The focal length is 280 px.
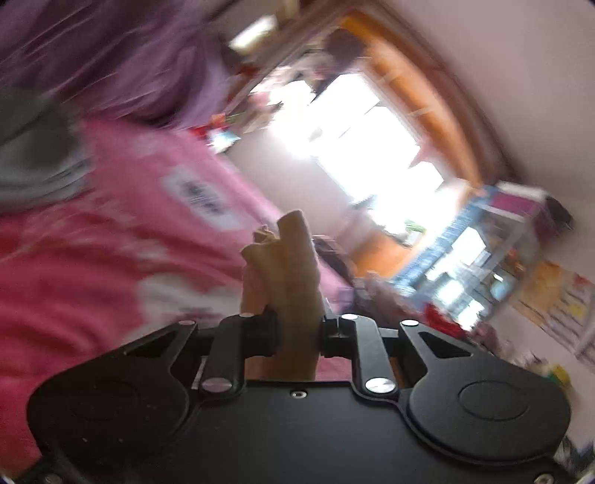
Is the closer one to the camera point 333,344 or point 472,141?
point 333,344

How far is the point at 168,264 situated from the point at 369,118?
3727 mm

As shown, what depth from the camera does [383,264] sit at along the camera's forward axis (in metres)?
3.03

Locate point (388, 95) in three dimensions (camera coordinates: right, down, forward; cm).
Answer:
(123.3, -197.4, 322.2)

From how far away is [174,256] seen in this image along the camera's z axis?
1.181ft

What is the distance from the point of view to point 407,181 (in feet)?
12.08

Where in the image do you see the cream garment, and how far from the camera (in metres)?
[286,268], 0.124 metres

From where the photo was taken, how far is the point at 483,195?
7.060 feet

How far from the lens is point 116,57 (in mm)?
285

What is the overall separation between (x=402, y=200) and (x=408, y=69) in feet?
6.35

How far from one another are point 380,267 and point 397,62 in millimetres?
2254

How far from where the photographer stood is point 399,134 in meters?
3.51

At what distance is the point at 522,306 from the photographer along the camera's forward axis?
4.712 ft

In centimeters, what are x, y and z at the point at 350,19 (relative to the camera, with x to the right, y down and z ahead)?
(51.4, -214.0, 198.4)

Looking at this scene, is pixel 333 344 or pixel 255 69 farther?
pixel 255 69

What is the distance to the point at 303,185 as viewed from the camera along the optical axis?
11.789 feet

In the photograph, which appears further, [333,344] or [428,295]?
[428,295]

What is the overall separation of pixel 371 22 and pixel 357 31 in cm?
20.0

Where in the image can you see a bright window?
(364,149)
